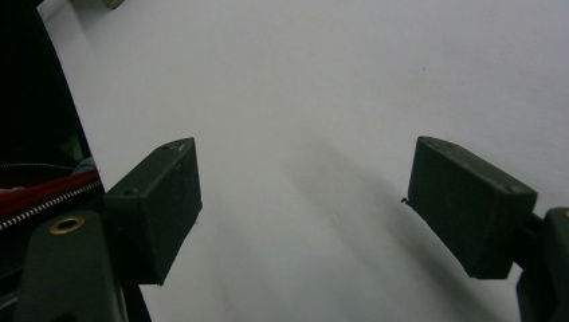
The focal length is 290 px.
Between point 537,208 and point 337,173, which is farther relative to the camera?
point 337,173

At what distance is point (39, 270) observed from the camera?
5.4 cm

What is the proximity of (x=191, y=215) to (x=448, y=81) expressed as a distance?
133 mm

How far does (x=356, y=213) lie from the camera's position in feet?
0.427

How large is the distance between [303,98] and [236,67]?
0.065 metres

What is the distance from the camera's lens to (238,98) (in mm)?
193

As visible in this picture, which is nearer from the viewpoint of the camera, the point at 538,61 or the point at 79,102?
the point at 538,61

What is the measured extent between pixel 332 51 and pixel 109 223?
0.508 feet

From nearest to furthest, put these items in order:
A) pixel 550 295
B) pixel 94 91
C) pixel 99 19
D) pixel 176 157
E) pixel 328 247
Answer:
pixel 550 295 < pixel 176 157 < pixel 328 247 < pixel 94 91 < pixel 99 19

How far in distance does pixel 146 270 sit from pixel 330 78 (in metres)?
0.138

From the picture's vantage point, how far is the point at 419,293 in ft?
0.355

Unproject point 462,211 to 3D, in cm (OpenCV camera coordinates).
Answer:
(4.7, 1.3, 7.7)

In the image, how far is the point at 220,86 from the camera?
0.672 feet

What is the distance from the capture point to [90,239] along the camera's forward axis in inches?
2.41

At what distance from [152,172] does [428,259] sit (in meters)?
0.103

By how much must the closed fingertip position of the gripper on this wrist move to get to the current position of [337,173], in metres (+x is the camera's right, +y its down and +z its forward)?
(0.017, 0.000, 0.030)

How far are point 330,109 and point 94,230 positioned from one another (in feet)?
0.413

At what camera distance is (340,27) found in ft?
0.609

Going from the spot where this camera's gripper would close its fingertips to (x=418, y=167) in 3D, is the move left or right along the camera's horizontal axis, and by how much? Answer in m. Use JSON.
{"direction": "right", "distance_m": 0.035}

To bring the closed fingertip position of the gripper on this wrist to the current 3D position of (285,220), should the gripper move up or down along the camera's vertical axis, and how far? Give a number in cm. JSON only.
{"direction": "down", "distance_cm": 2.3}

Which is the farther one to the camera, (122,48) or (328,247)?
(122,48)

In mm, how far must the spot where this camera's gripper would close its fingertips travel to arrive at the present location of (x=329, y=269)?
43

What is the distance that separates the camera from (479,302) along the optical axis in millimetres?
100

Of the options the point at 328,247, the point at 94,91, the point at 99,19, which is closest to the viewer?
the point at 328,247

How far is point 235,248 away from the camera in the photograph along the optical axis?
14.6 cm

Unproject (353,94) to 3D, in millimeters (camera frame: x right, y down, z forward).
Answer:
(38, -36, 159)

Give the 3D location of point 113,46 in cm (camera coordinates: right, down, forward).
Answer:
(-17.5, -11.8, 29.7)
